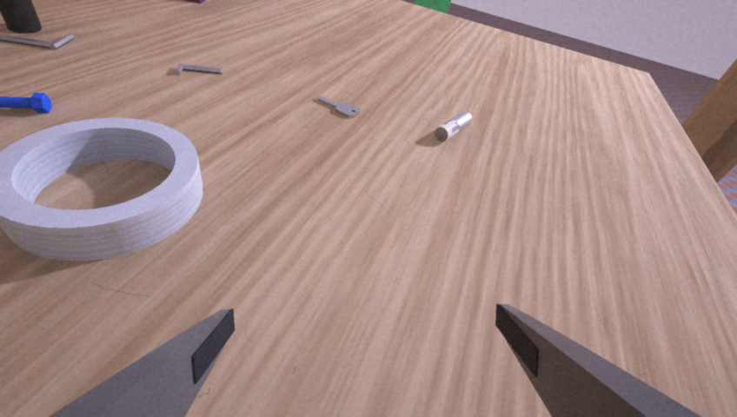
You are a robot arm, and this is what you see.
**How far ahead along the tool axis is the bolt from the TCP?**
136 millimeters

**how much further forward from fingertips to the battery**
207 millimeters

**What forward advance puts the fingertips level with the roll of tape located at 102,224?**
38 millimeters

**my fingertips and the hex key located at 38,43, less than 200 millimeters apart? (Y/N)**
N

**What's the fingertip-to-target distance if the target is the key located at 341,108?**
245 millimeters

**Left or right: where is the bolt relative to the jaws?**
left

